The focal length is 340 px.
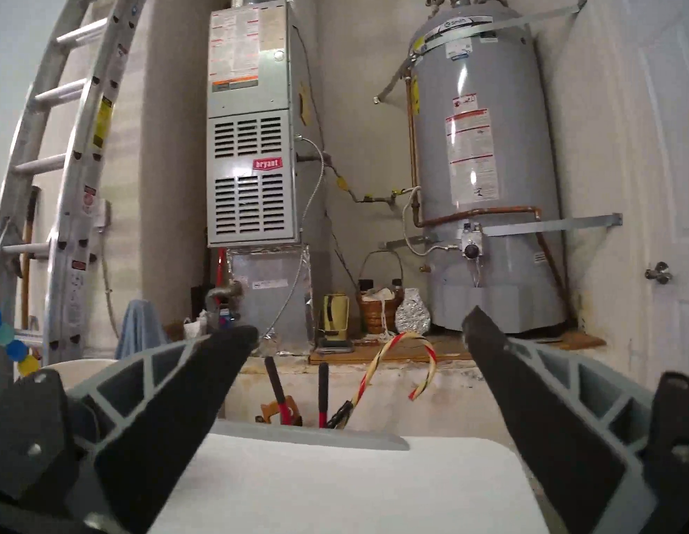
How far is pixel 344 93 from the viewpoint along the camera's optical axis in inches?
77.44

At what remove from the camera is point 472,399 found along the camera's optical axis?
1194 mm

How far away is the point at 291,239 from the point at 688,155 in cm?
128.9

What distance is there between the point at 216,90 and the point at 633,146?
1.557 metres

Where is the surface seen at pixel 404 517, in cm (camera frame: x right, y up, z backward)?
(4.8, -20.6, -26.1)

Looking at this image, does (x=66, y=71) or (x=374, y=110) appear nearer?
(x=66, y=71)

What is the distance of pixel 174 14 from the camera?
1.430 metres

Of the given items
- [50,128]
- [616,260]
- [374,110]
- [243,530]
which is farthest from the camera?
[374,110]

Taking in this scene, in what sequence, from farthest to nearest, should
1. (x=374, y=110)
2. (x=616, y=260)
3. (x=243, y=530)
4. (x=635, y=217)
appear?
1. (x=374, y=110)
2. (x=616, y=260)
3. (x=635, y=217)
4. (x=243, y=530)

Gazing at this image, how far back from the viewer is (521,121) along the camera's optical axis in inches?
50.26

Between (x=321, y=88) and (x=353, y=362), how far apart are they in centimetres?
159.0

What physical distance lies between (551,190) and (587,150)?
214 millimetres

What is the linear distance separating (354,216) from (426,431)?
3.915 feet

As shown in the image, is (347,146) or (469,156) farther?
(347,146)

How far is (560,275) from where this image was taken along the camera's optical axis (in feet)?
4.450

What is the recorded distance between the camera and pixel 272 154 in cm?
126.2

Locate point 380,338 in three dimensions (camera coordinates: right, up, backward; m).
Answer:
(0.151, -0.304, -1.442)

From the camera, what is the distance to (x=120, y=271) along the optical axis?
1318 mm

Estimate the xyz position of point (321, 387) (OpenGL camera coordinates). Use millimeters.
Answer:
(-68, -354, -998)

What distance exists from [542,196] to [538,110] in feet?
1.277

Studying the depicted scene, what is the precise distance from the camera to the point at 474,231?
1.257 metres

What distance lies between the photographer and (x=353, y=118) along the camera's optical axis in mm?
1964

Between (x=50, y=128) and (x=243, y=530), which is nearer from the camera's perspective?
(x=243, y=530)
